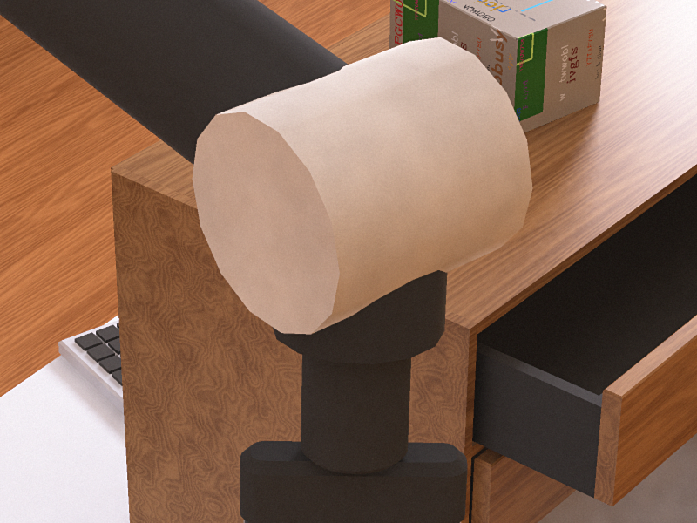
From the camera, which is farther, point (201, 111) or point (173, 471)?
point (173, 471)

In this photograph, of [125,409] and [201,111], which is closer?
[201,111]

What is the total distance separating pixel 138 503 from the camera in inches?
59.65

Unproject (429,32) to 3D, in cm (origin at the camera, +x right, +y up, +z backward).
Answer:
(5.1, 14.4, -145.6)

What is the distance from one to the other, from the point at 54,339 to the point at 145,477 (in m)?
1.447

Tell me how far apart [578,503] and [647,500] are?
46 mm

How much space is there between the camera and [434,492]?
107.2cm

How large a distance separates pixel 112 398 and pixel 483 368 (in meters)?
0.555

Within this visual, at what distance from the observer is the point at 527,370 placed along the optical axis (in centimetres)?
125.4

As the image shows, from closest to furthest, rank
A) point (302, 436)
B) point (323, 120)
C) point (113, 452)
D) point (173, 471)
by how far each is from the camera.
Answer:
point (323, 120) → point (302, 436) → point (173, 471) → point (113, 452)

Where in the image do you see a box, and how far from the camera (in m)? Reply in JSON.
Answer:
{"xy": [519, 47], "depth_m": 1.394}

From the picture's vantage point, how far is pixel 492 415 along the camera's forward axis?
4.209ft

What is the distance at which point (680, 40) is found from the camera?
5.057 ft

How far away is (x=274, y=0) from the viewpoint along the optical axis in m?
3.755

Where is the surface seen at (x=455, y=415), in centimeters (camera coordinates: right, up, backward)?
(5.9, -8.5, -128.3)

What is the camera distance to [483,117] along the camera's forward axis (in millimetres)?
1006

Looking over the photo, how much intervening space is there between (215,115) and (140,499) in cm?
56.5

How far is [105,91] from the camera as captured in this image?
1.082 m
